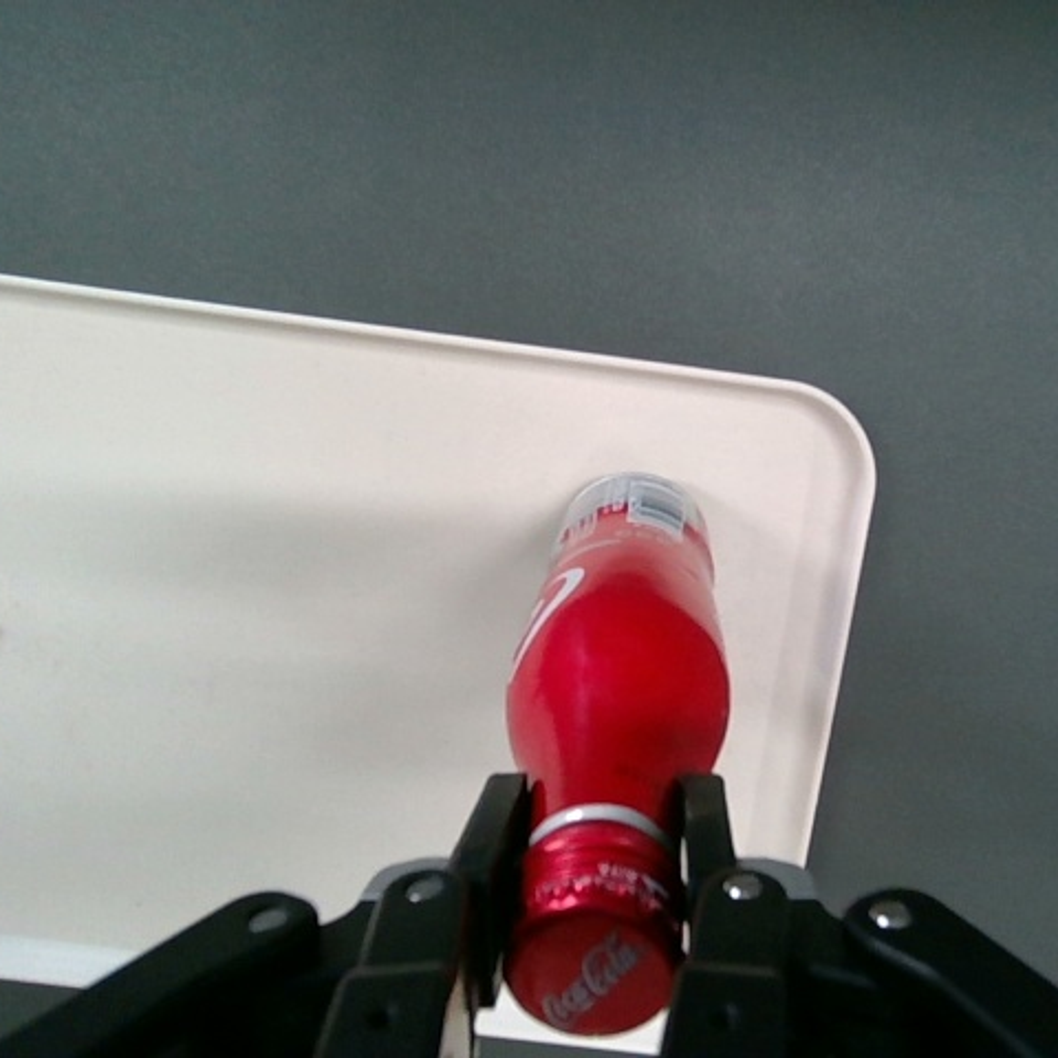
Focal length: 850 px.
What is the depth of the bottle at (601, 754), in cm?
16.4
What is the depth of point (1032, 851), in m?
0.33
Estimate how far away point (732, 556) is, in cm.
31.0
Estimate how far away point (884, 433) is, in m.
0.30
